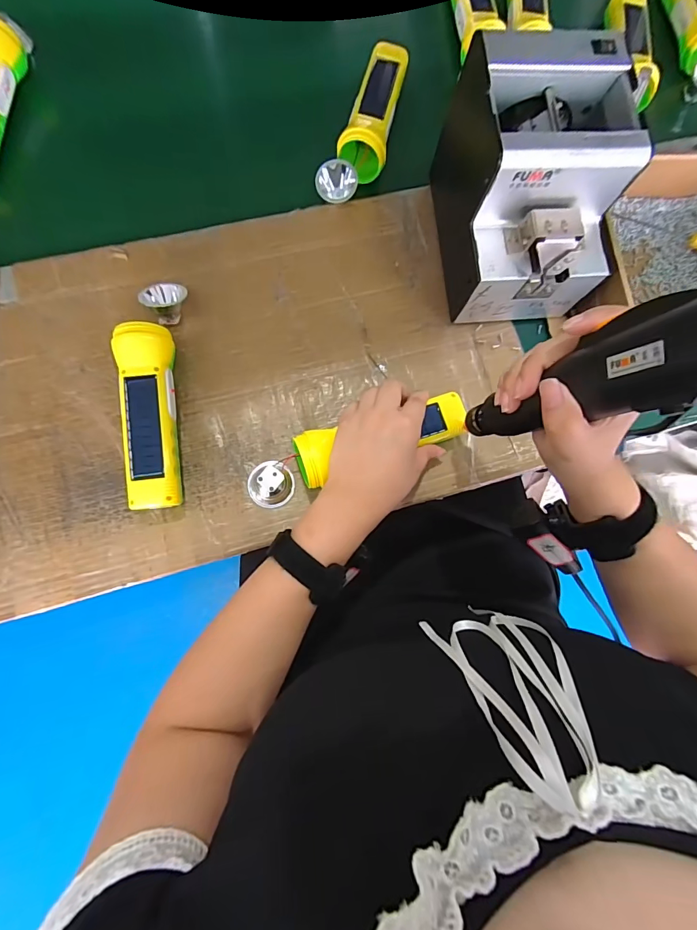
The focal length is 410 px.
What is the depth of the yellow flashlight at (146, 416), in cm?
37.7
